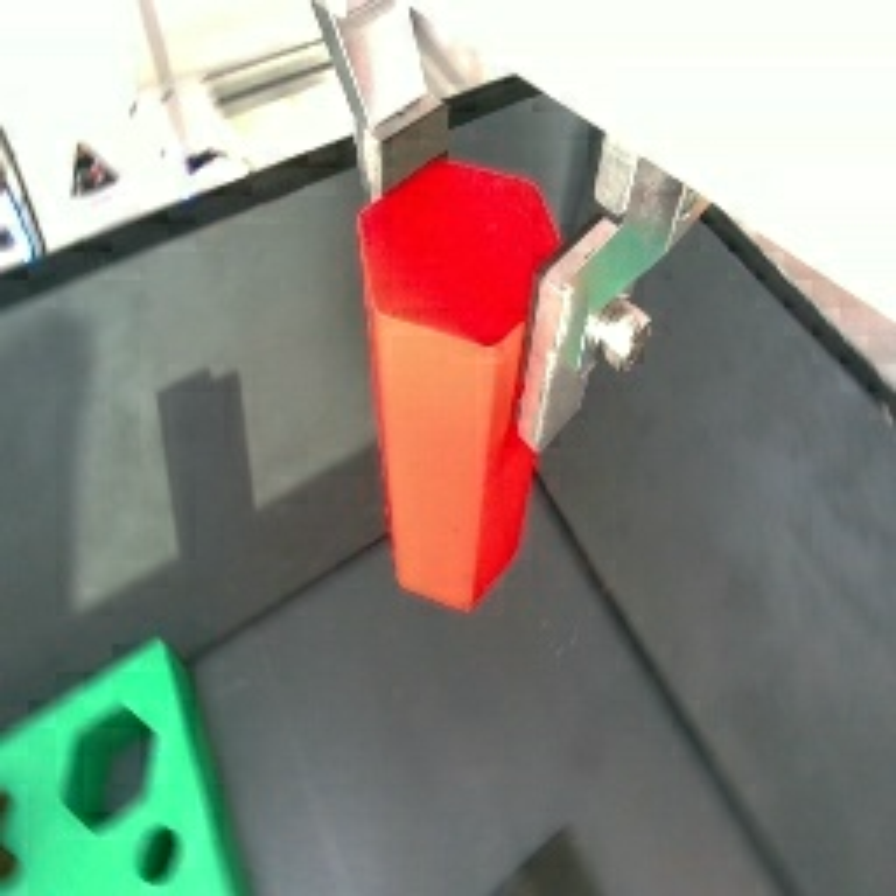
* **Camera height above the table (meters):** 0.409
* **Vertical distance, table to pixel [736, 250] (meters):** 0.153
